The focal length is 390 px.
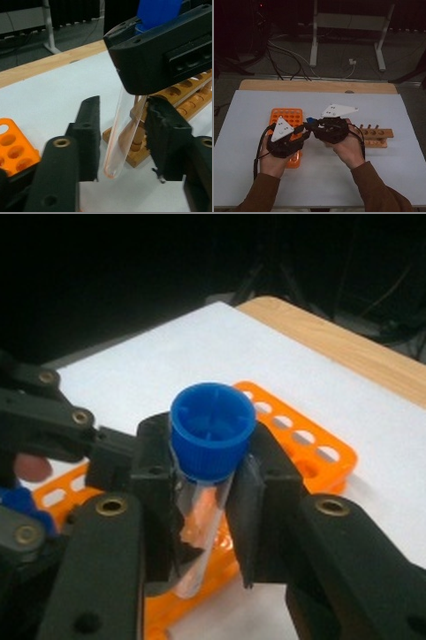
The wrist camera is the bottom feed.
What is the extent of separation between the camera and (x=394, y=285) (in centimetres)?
141.5

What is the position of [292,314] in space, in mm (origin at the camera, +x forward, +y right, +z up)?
(580, 112, 164)

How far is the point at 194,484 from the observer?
85mm

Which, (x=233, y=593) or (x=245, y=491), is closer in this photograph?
(x=245, y=491)

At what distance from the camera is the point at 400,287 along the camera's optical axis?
1434 millimetres

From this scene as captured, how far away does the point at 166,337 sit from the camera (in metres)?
0.50

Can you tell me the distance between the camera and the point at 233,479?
0.09m

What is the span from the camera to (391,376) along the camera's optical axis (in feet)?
1.55

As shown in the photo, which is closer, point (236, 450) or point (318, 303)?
point (236, 450)

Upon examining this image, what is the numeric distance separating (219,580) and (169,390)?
0.747 ft

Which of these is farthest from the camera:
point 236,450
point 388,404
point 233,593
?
point 388,404

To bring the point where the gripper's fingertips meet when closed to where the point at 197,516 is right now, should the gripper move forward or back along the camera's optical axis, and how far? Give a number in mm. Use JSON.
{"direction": "back", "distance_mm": 23}

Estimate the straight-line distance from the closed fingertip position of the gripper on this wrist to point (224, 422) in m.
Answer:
0.03

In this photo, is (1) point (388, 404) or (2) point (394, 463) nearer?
(2) point (394, 463)

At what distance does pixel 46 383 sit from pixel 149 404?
0.27m

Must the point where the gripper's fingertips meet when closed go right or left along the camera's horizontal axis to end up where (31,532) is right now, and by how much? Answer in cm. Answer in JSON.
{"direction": "left", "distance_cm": 4.2}

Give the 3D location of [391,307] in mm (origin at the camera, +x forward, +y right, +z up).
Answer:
(1490, 638, 435)

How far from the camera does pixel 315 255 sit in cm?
146.2

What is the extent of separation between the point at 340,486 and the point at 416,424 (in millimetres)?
132

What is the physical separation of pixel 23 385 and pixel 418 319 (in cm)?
171.1

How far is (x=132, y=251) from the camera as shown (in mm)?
1145

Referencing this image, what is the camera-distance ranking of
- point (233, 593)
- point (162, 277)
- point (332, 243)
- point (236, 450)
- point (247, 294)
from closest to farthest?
point (236, 450) → point (233, 593) → point (162, 277) → point (332, 243) → point (247, 294)

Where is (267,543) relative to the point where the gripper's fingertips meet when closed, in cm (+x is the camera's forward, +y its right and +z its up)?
(-3.5, 1.7, -1.7)

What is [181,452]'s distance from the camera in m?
0.08

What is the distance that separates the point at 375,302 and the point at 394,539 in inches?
53.36

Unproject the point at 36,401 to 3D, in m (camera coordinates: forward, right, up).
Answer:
(0.129, -0.062, 0.009)

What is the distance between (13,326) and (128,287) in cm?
40.1
